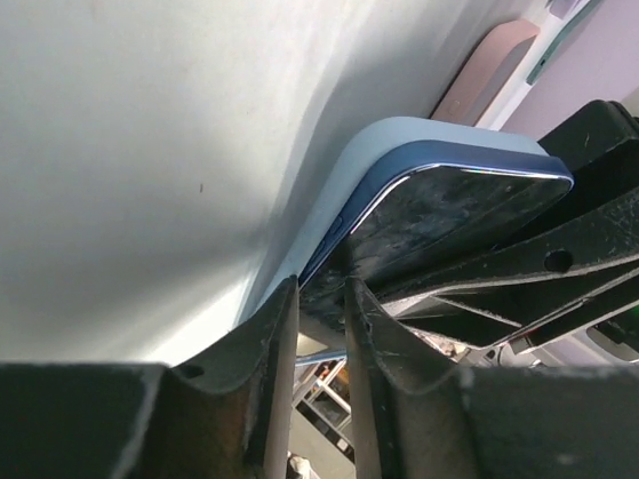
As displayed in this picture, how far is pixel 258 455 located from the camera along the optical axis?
61 millimetres

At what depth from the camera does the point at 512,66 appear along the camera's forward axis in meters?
0.222

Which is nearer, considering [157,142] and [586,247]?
[157,142]

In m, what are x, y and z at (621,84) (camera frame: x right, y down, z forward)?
(0.479, -0.246, 0.693)

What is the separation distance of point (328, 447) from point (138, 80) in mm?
4833

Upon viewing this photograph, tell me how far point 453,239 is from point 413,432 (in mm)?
119

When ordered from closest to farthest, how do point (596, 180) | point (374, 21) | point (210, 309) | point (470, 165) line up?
point (374, 21)
point (470, 165)
point (210, 309)
point (596, 180)

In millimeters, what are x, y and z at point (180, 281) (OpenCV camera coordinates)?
(-34, 10, 108)

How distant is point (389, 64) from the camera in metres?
0.123

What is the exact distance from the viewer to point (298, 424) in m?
4.482

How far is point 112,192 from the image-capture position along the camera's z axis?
0.066m

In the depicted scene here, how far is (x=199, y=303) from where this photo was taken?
0.424 ft

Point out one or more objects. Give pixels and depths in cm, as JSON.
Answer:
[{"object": "phone", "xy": [446, 213], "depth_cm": 13.5}]

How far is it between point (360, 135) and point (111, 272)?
6.8cm

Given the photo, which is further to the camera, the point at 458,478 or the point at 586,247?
the point at 586,247

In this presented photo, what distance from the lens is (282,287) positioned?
0.131 meters

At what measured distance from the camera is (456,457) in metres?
0.030

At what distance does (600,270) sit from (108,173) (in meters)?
0.168
